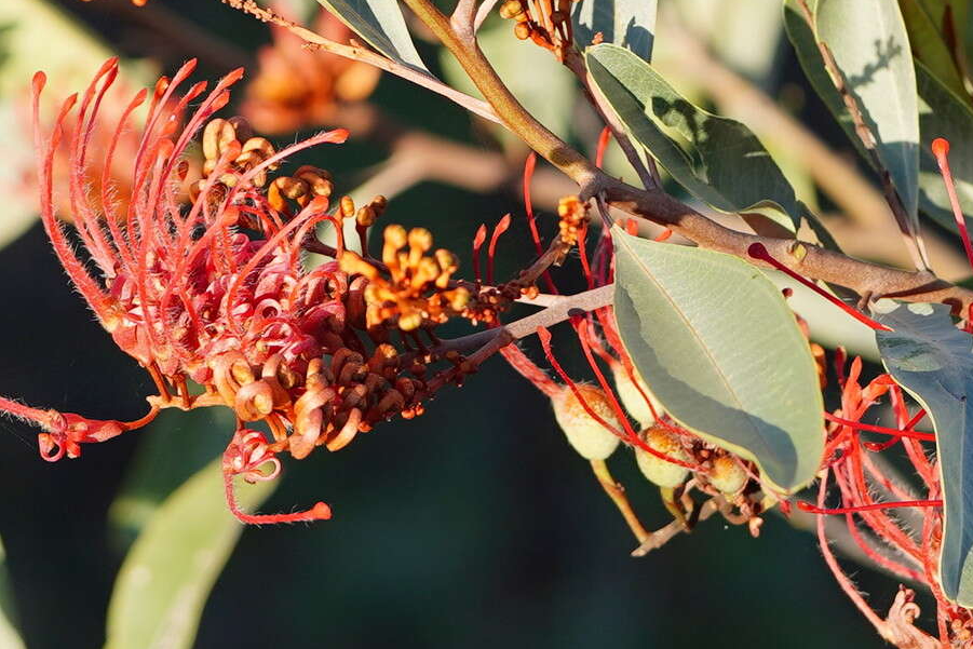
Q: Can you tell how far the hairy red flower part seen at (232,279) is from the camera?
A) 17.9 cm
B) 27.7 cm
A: B)
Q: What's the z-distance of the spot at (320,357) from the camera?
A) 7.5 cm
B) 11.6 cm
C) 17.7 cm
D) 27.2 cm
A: D)
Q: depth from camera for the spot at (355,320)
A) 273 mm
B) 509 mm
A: A)
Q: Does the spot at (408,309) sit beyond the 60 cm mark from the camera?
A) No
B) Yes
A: A)
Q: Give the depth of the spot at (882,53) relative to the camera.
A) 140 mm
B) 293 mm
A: B)
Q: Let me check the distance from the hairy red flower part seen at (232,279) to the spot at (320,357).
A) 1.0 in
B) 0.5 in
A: B)
